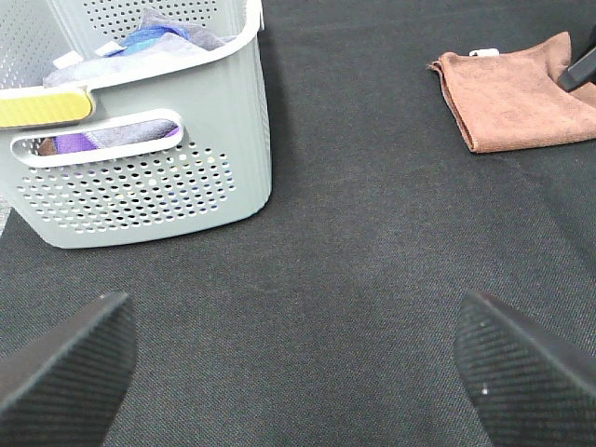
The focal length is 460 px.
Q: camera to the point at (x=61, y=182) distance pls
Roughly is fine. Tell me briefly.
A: The point at (x=61, y=182) is at a depth of 35 cm.
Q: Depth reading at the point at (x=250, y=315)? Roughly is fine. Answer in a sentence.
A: The estimated depth of the point at (x=250, y=315) from the camera is 38 cm.
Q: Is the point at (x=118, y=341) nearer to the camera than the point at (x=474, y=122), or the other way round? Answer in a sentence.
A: Of the point at (x=474, y=122) and the point at (x=118, y=341), the one in front from the camera's view is the point at (x=118, y=341).
